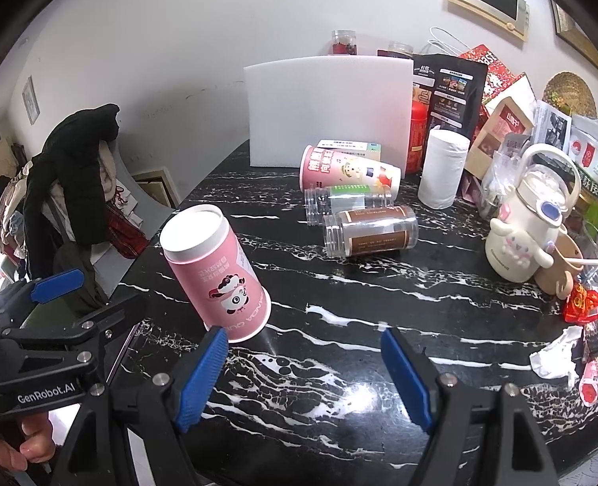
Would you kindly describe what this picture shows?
A gripper with two jaws reaches over a dark marbled table holding a pink canister with a white lid, several containers lying on their sides, a cream kettle-like vessel and assorted clutter, with clothes piled up in the background on the left.

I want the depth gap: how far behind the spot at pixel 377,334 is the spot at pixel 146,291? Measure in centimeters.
7.8

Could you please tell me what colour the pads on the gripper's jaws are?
Blue

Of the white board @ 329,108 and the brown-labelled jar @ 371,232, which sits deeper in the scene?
white board

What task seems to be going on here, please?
Picking up or arranging containers on a table

